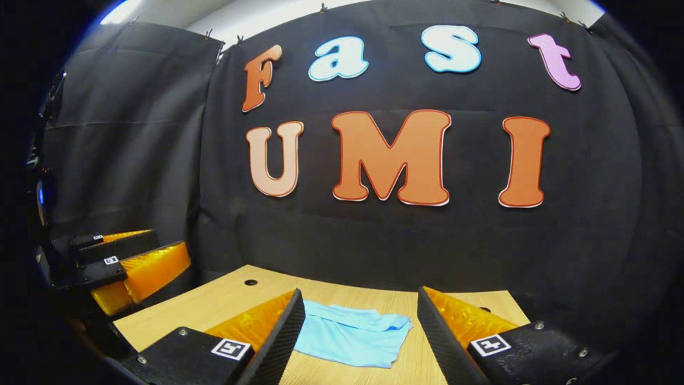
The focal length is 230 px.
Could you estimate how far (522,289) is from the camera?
0.549 m

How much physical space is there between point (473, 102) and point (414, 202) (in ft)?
1.300

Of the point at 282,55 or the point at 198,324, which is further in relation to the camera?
the point at 282,55

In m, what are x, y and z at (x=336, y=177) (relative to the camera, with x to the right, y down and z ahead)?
(-0.019, -0.054, 0.709)

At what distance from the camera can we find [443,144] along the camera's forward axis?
590mm

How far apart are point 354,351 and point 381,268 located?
0.361m

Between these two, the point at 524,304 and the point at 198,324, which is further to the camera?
the point at 524,304

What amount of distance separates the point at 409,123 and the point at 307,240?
55.6 centimetres

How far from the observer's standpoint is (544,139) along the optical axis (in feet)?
1.538

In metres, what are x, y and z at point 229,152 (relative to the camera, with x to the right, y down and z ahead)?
(-0.475, -0.189, 0.855)

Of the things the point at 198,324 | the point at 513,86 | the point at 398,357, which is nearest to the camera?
the point at 398,357

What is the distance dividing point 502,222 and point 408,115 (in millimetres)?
466

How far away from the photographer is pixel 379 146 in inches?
25.49

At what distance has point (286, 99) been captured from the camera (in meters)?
0.748

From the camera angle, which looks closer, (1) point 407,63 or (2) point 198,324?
(2) point 198,324

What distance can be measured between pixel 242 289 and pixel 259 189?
0.422m

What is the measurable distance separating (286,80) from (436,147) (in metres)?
0.606

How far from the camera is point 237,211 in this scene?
87.0 centimetres

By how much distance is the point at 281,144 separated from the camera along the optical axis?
2.530 feet

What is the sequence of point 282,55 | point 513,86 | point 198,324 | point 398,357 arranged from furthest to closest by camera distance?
point 282,55
point 513,86
point 198,324
point 398,357

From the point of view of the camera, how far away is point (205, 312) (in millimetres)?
472

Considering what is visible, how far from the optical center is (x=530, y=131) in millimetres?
485

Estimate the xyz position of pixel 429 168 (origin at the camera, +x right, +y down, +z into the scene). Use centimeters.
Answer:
(24.8, -8.0, 60.9)
